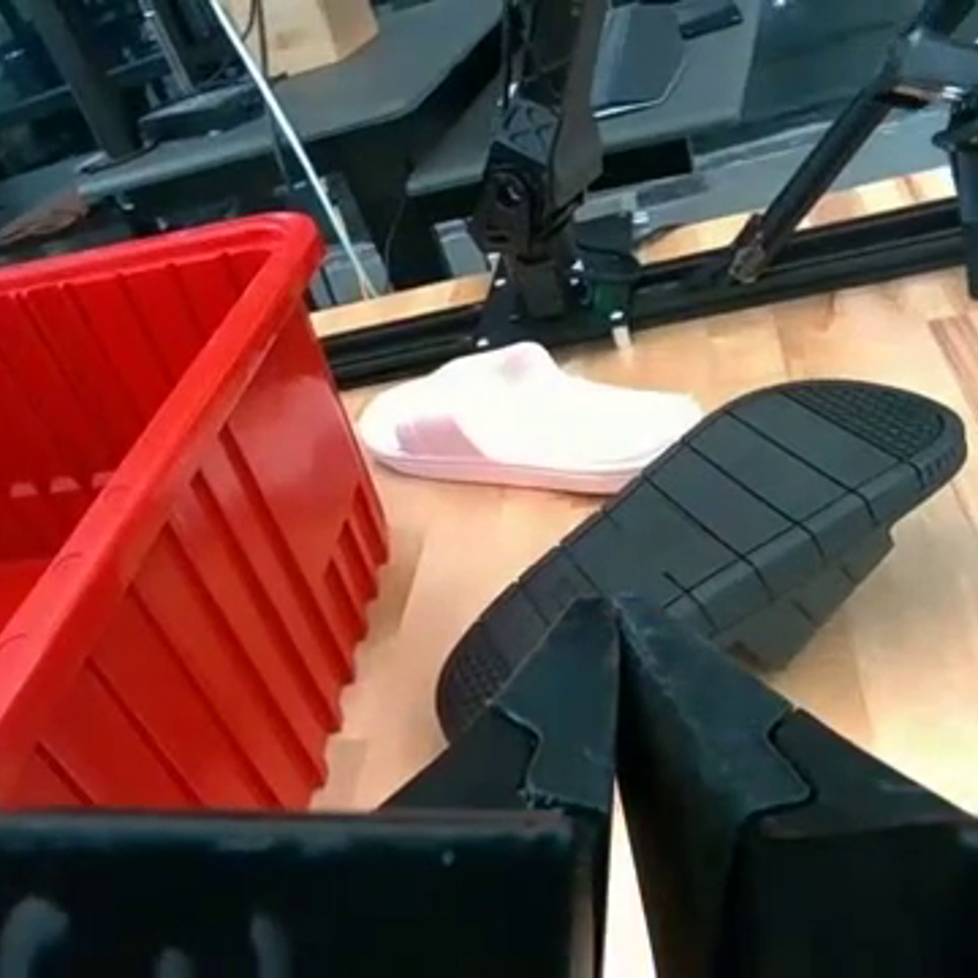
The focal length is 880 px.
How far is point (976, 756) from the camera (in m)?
0.344
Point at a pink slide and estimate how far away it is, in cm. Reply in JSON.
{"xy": [501, 422], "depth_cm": 57.6}
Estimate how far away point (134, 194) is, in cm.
103.4
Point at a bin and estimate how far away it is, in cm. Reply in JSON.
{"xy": [12, 531], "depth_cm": 62.6}
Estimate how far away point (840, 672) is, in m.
0.392
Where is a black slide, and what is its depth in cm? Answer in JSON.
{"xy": [743, 533], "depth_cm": 37.5}
